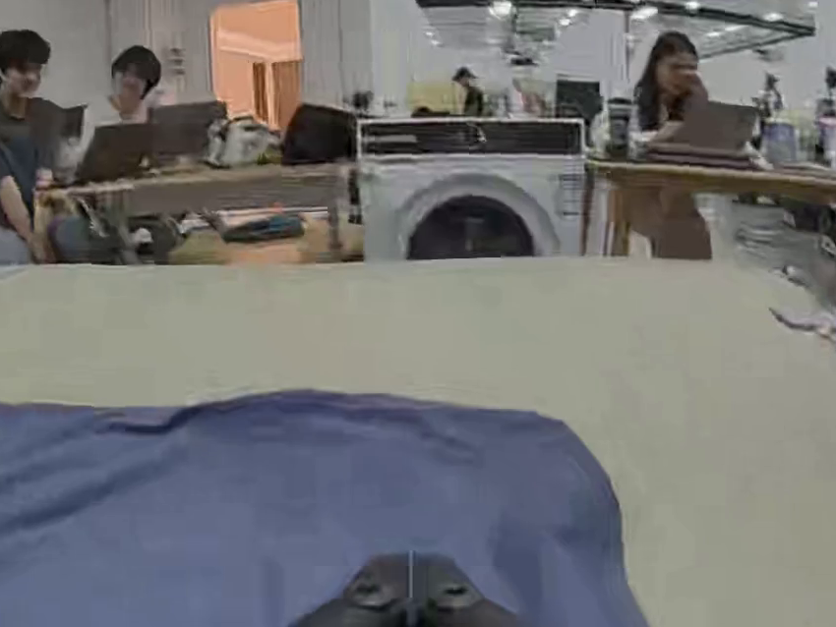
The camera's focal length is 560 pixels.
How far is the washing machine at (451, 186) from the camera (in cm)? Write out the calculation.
Actual span ≈ 58.8 cm
Edge pixels: (359, 189), (584, 184)
Apparent span = sqrt((584 - 359)^2 + (189 - 184)^2) = 225 px
Distance from the camera = focal length * actual span / apparent span = 560 * 58.8 / 225 = 146.3 cm
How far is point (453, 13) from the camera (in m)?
7.224
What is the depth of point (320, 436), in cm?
44.9
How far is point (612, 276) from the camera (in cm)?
97.9
